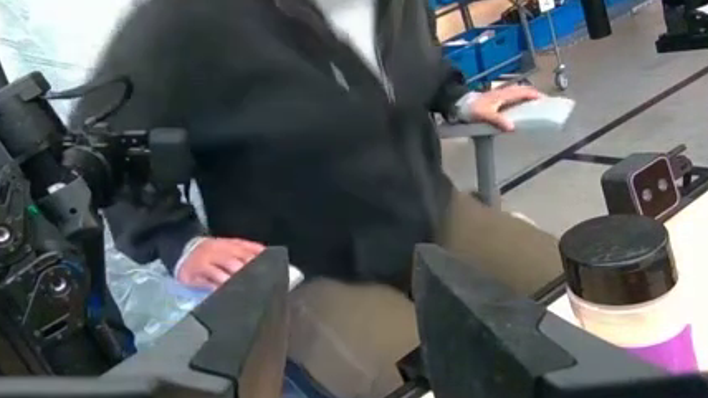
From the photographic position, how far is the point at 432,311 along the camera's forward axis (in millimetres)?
93

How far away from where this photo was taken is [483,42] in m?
3.374

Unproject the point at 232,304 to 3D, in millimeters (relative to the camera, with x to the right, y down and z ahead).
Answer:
(-18, 15, 76)

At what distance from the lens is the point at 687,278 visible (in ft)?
1.248

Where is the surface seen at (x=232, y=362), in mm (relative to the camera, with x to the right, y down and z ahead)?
(-14, 19, 61)

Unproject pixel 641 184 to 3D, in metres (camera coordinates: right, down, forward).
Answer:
(0.217, -0.012, 0.431)

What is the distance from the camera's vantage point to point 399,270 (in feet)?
2.034

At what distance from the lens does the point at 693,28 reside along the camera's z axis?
793mm

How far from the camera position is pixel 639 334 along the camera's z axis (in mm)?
246

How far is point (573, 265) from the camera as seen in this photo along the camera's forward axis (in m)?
0.248

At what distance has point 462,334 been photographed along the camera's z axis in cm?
8.2

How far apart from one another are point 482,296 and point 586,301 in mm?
189

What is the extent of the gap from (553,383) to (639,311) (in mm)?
209

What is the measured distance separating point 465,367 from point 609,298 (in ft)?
0.613

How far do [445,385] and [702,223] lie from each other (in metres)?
0.418

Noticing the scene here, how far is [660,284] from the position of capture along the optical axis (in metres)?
0.240
